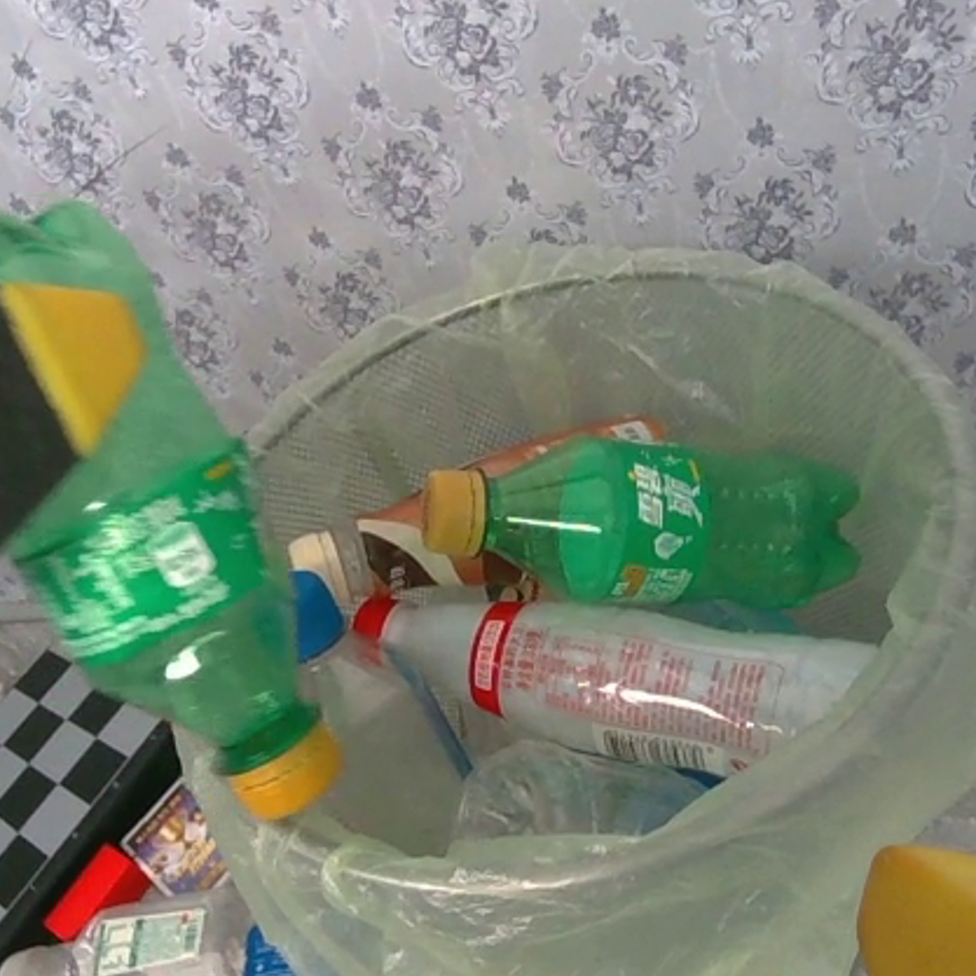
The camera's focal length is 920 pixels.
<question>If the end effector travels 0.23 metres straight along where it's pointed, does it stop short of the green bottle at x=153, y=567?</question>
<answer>No</answer>
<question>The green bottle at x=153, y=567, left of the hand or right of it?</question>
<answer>Left</answer>
